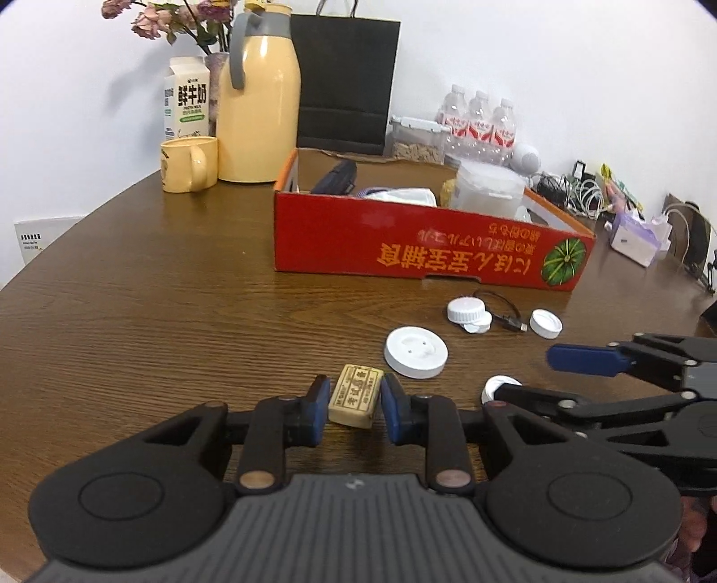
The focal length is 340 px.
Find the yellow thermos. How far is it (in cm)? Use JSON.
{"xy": [260, 117], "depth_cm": 44.2}
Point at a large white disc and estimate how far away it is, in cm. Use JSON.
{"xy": [416, 352], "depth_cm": 20.4}
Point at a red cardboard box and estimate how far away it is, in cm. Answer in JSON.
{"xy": [426, 251], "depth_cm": 27.8}
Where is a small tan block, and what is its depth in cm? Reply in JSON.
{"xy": [355, 395], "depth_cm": 14.6}
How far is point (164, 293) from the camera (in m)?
0.238
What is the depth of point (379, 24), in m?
0.465
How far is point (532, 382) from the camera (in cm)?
20.4
